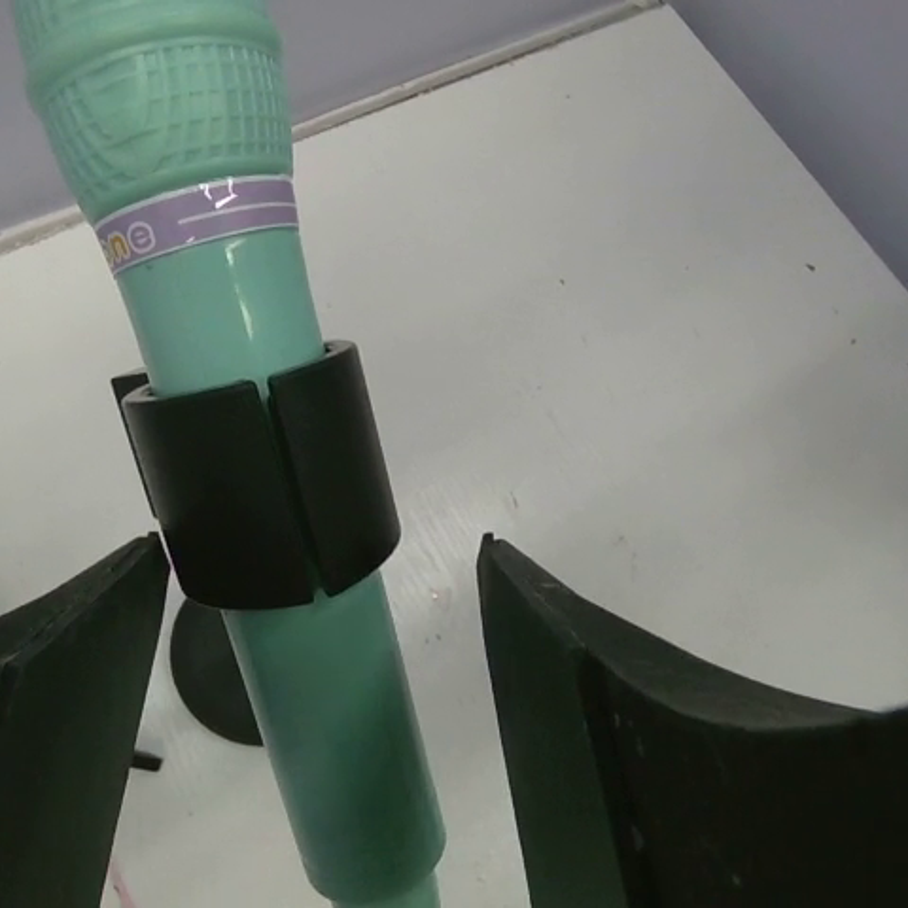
- are the fingers sitting to the left of the black disc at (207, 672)?
= No
- In the direction the gripper is pointing, would moving 2.3 centimeters leave the fingertips short of the green microphone?
= Yes
- To align with the stationary gripper, must the green microphone move right?
= Yes
